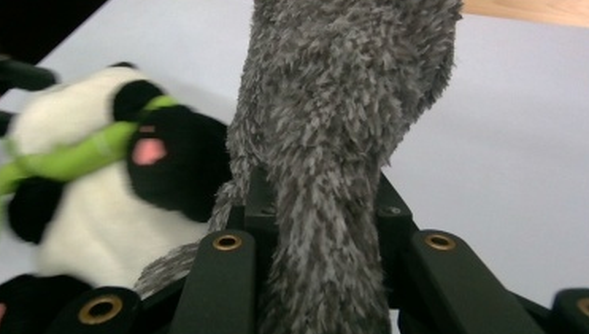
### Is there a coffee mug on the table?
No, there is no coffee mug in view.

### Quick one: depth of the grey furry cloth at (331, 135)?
3.0 inches

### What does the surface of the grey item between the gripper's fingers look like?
It looks shaggy and furry, with flecks of lighter and darker grey.

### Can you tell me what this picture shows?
A black robotic gripper is at a grey furry item above a pale surface, with a black-and-white panda plush with a green bamboo-like stalk lying to the left.

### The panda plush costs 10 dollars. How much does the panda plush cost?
The panda plush costs 10 dollars.

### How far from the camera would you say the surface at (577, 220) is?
8.4 inches

